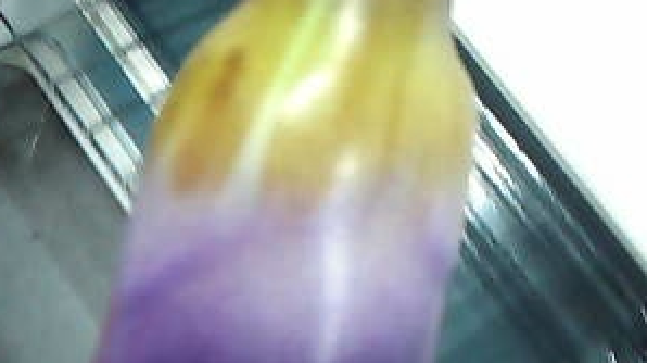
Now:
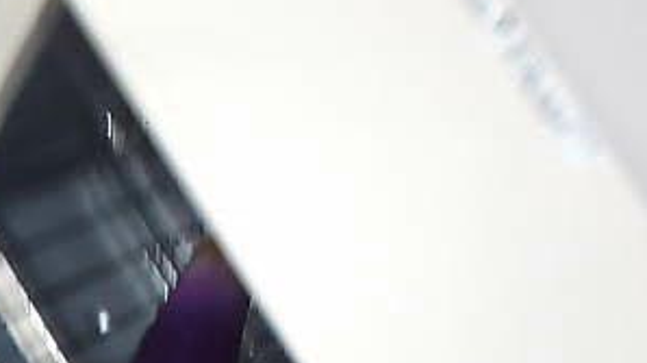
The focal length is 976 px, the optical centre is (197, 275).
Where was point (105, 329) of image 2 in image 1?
hidden
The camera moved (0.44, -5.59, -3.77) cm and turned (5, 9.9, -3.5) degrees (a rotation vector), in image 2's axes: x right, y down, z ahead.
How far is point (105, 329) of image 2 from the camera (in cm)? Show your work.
In image 1: hidden, so can't triangulate
Depth ≈ 45.7 cm
